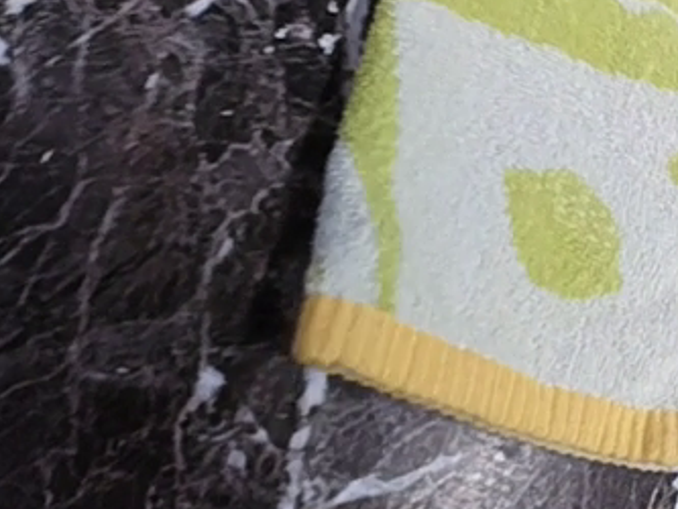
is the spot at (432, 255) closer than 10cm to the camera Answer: No
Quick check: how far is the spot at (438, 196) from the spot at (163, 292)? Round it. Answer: Around 7cm
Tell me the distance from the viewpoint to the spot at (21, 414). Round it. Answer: Around 15cm
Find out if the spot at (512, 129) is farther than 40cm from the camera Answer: No
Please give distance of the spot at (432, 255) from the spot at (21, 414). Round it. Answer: Around 10cm
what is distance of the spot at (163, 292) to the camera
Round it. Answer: Around 16cm
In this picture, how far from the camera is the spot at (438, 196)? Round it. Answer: Around 16cm
